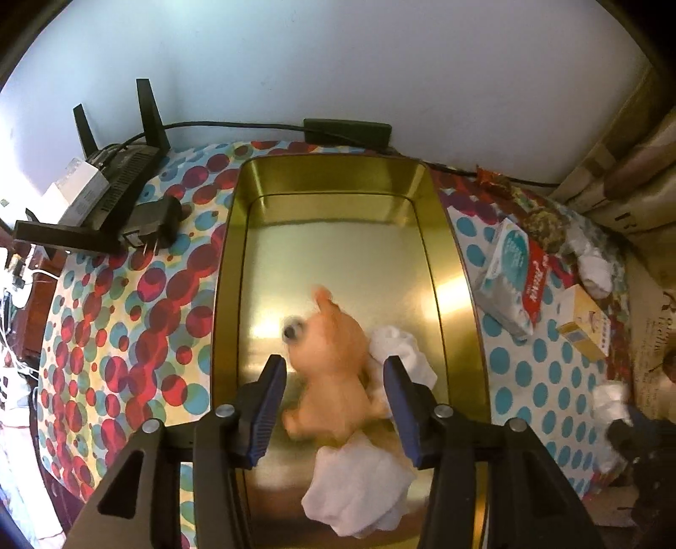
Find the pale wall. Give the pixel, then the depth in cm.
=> 338,63, 18.5 cm
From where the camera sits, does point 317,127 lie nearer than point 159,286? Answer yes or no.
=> No
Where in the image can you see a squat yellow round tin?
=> I can't find the squat yellow round tin in this picture.
